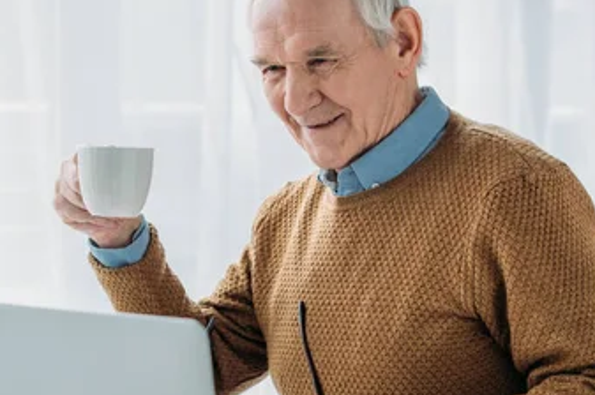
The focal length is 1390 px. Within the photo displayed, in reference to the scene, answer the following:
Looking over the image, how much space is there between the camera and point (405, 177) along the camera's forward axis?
1.60m

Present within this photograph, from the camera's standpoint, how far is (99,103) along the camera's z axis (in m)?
2.96

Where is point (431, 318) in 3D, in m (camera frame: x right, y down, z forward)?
(0.14, 0.13, 1.51)

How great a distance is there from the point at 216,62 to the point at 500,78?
876mm

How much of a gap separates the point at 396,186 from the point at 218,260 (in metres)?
1.59

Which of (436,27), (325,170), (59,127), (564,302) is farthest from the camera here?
(436,27)

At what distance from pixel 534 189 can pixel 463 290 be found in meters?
0.13

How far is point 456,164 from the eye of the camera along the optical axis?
1563 mm

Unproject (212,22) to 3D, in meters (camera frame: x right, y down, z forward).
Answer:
(-0.19, -0.39, 3.10)

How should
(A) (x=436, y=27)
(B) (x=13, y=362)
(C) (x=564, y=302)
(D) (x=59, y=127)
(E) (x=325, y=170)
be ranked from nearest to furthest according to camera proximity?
(B) (x=13, y=362) < (C) (x=564, y=302) < (E) (x=325, y=170) < (D) (x=59, y=127) < (A) (x=436, y=27)

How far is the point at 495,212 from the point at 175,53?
66.2 inches

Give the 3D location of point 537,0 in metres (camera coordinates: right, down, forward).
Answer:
(0.63, -0.52, 3.71)

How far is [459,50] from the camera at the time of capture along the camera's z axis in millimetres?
3597

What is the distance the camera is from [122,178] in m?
1.47

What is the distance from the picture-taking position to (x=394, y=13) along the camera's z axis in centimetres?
162

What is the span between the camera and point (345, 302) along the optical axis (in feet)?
5.18

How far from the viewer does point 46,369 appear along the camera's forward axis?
106 centimetres

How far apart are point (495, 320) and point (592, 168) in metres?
2.47

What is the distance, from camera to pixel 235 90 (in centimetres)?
319

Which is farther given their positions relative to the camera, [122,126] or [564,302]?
[122,126]

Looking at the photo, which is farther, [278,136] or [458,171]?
[278,136]

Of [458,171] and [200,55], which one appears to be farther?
[200,55]

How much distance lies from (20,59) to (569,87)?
1.60m
